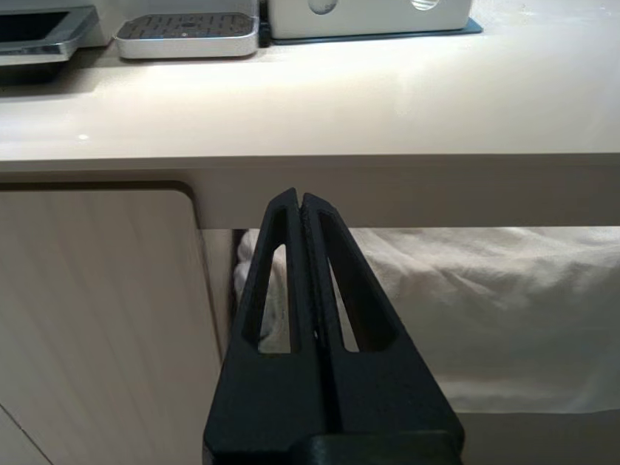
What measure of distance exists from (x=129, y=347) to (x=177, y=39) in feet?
1.41

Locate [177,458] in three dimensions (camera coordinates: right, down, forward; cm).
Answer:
(-27.3, 46.6, 97.1)

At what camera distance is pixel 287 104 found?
0.54 metres

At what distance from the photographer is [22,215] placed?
490 millimetres

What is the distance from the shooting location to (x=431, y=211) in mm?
530

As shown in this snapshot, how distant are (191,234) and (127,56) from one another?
10.77 inches

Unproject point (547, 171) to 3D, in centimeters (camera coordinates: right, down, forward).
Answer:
(22.9, -6.0, 49.6)

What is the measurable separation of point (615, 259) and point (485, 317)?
0.21 meters

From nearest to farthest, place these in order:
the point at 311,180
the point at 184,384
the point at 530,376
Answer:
the point at 311,180, the point at 184,384, the point at 530,376

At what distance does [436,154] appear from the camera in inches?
18.80

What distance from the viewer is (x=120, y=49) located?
612 millimetres

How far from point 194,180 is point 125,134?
0.298 feet

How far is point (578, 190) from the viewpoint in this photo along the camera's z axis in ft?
1.69

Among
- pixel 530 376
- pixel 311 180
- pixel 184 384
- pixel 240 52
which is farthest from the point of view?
pixel 530 376

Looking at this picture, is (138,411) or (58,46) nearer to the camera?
(58,46)

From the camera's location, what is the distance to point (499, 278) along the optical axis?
80.2 centimetres

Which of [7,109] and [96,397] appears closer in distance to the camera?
[7,109]

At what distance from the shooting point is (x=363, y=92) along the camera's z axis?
22.30 inches

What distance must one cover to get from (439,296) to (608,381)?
0.31 m

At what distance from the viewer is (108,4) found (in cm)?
62.6

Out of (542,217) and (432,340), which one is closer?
(542,217)

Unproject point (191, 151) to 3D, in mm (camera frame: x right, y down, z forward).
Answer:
(-118, -80, 468)

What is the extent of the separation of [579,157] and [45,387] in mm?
807
